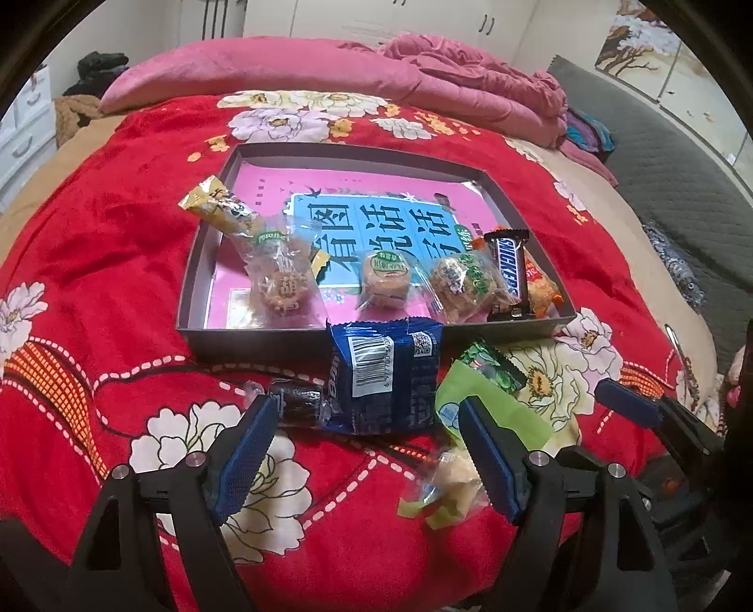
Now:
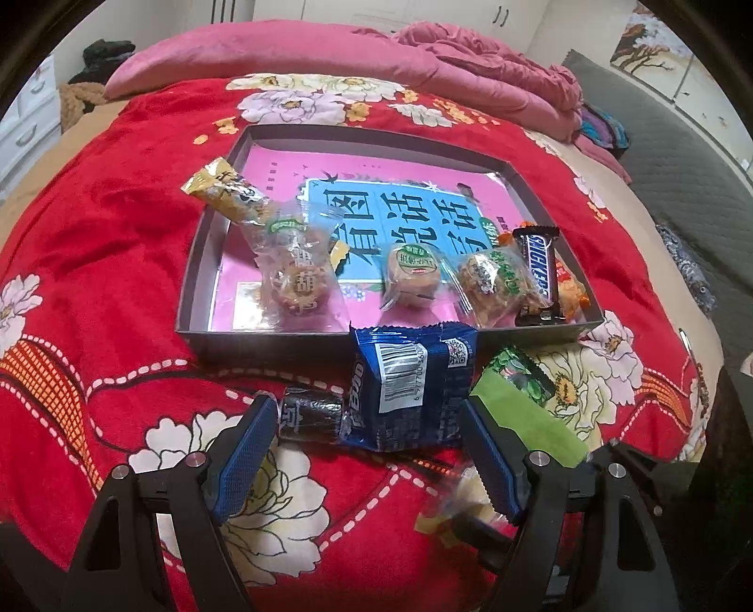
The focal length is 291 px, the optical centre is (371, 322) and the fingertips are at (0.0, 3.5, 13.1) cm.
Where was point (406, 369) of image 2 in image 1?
[375, 357]
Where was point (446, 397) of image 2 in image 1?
[415, 384]
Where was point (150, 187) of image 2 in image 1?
[147, 202]
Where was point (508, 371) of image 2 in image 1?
[477, 362]
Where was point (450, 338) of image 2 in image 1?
[416, 331]
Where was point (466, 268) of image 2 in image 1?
[437, 271]
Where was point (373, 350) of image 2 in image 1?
[346, 342]
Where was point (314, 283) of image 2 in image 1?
[296, 286]
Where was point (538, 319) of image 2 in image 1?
[509, 316]
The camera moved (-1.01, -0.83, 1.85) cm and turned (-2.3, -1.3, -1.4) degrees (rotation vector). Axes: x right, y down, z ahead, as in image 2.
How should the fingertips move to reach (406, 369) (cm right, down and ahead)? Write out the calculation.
Same point in image 1: (375, 357)
Lens distortion: small
Corrected for the turn = (375, 357) rotated by (2.3, 1.3, 1.4) degrees = (381, 345)
Disparity in x = 381 − 406 = -25 px
Pixels from centre = 381 − 371 = 10 px
Depth = (focal length × move right − pixels from centre × move ahead) / disparity = (291 × (-1.01) − 10 × 1.85) / (-25) = (-293.91 − 18.5) / (-25) = -312.41 / (-25) = 12.5 cm
Right of the camera = (x − centre x) × depth / focal length = (406 − 371) × 12.5 / 291 = 1.5 cm
Down from the camera = (y − centre y) × depth / focal length = (369 − 322) × 12.5 / 291 = 2.0 cm
From the fingertips = (right, down, depth) − fingertips = (1.5, 2.0, 12.5) − (0.0, 3.5, 13.1) = (1.5, -1.5, -0.6) cm
Would the fingertips close on that exact spot? maybe
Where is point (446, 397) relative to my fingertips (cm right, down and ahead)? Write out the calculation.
Same point in image 1: (415, 384)
Lens distortion: too large to triangulate
Estimated depth ≈ 13.1 cm
Right of the camera ≈ 3.6 cm
Down from the camera ≈ 3.5 cm
From the fingertips = (right, down, depth) − fingertips = (3.6, 3.5, 13.1) − (0.0, 3.5, 13.1) = (3.6, 0.0, 0.0) cm
Would the fingertips close on that exact spot? maybe
